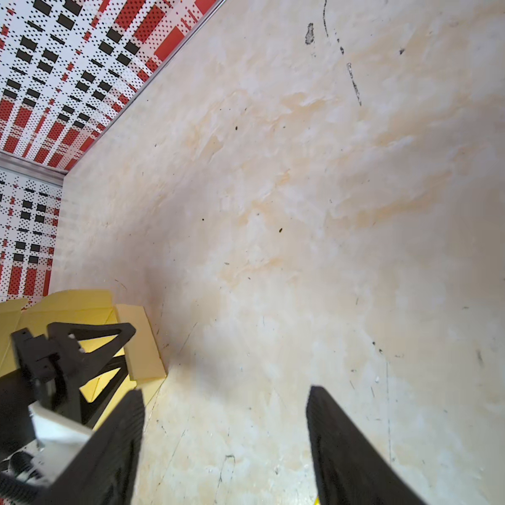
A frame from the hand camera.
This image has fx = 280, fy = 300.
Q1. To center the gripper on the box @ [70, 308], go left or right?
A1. Left

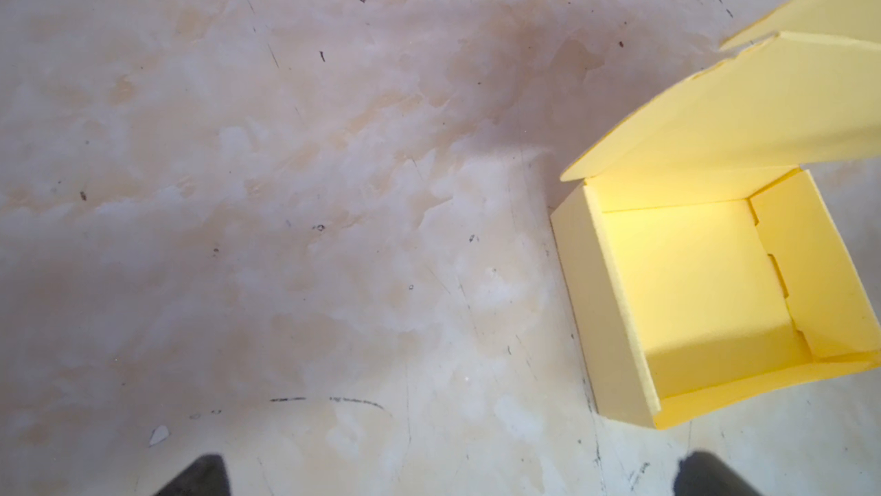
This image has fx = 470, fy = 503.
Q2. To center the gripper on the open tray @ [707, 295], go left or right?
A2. Right

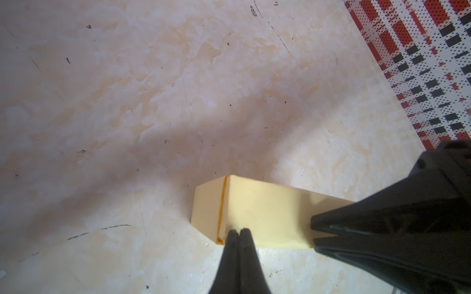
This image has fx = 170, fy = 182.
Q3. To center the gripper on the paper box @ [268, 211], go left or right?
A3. Right

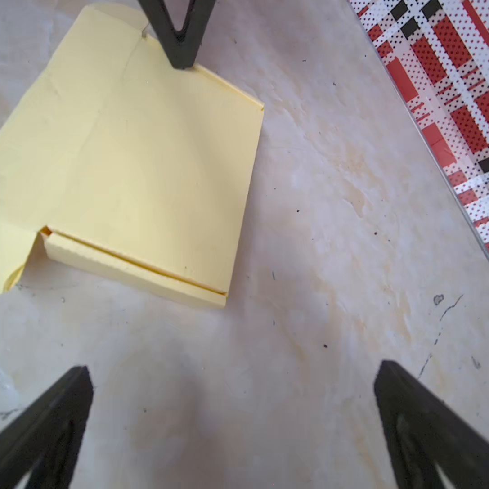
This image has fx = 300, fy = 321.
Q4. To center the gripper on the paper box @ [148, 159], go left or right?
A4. Left

